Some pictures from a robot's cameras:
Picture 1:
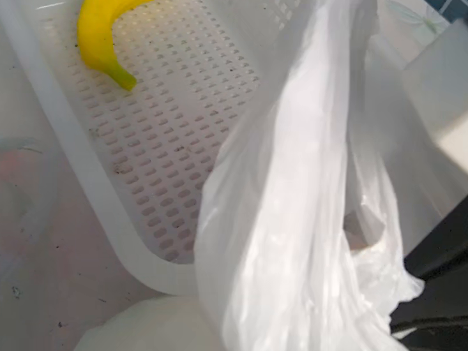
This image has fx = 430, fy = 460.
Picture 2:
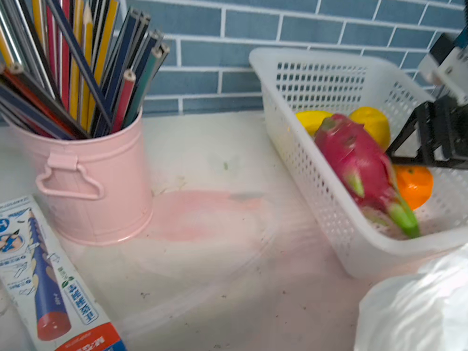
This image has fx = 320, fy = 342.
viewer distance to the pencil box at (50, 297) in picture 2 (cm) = 29.0
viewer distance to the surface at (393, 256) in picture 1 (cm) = 14.5
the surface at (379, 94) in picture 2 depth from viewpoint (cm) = 52.9
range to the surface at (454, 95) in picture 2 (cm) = 35.2
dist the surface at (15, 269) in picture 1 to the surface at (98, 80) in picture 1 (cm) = 16.4
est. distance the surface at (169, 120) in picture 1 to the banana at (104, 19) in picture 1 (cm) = 10.6
